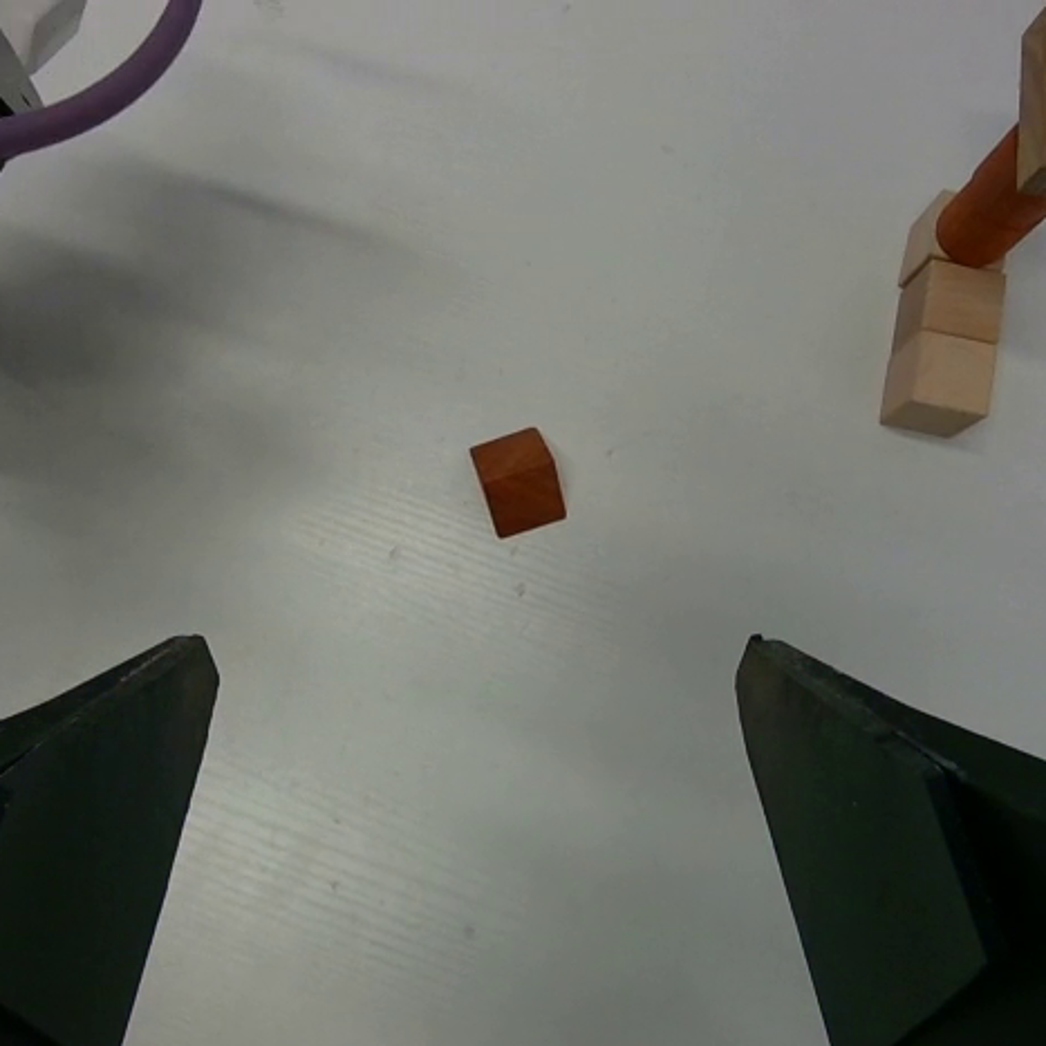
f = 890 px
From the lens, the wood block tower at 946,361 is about 0.333 meters away.
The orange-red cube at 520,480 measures 0.030 meters across.
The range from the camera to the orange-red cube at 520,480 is 0.344 meters.
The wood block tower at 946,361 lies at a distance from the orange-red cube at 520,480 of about 0.168 meters.
